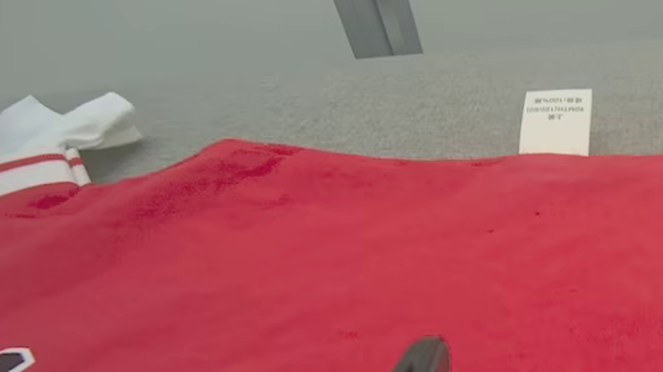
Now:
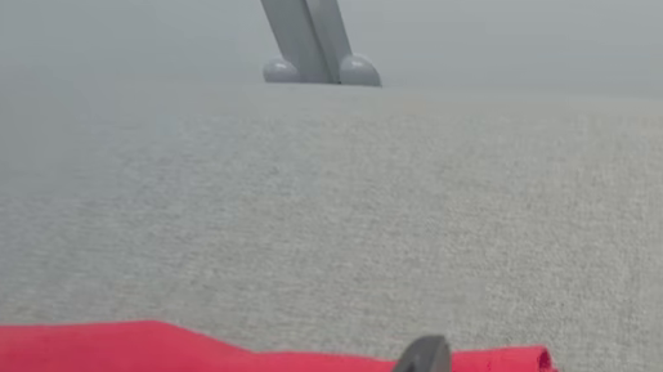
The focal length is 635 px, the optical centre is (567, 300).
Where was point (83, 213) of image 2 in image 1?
hidden
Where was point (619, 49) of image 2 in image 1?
out of view
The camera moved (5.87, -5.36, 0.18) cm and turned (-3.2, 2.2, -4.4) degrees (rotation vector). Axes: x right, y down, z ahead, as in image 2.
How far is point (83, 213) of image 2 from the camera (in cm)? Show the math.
Match in image 1: hidden, so can't triangulate
Estimated depth ≈ 26.1 cm
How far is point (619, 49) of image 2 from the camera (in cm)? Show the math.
Match in image 1: out of view, so can't triangulate
Estimated depth ≈ 58.3 cm
